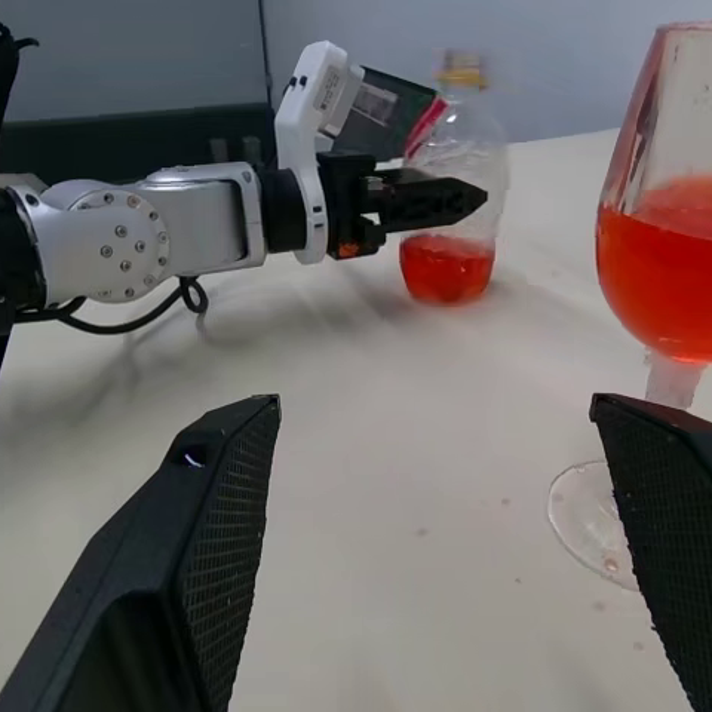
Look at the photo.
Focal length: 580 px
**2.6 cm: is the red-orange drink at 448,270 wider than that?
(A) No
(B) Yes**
B

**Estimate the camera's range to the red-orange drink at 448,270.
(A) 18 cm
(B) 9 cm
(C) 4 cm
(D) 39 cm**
D

